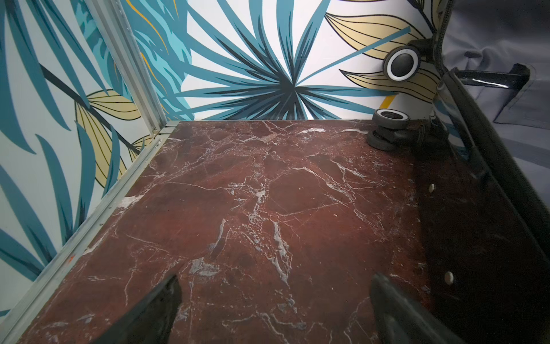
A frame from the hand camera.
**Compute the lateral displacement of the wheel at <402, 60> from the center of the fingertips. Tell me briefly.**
0.222 m right, approximately.

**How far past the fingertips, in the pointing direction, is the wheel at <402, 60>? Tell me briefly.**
0.317 m.

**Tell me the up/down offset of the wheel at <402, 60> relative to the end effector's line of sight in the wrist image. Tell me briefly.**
Around 0.098 m up, I think.

